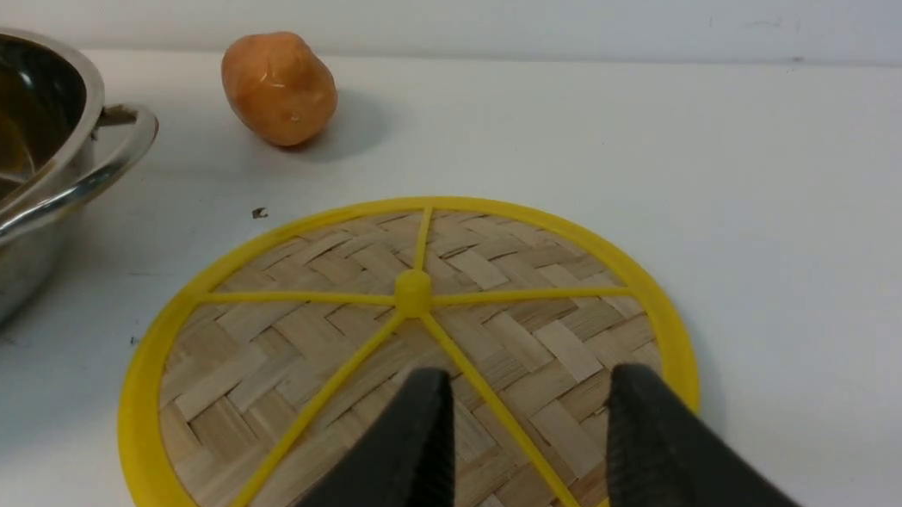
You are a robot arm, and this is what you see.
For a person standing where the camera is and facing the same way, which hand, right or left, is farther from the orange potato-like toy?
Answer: Right
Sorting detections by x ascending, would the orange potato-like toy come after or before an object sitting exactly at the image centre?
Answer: Before
